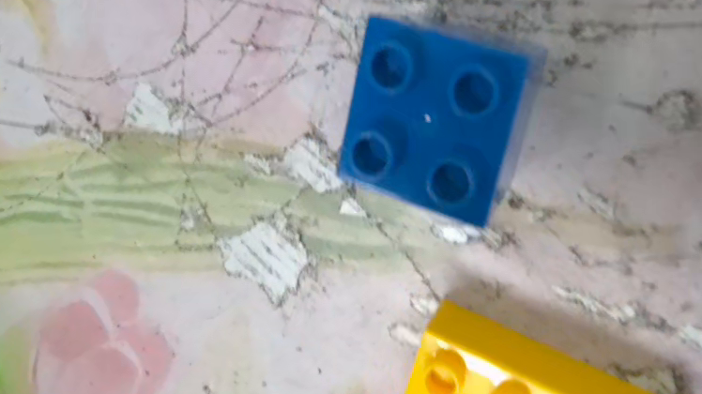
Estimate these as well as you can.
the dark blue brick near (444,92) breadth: 1.3in
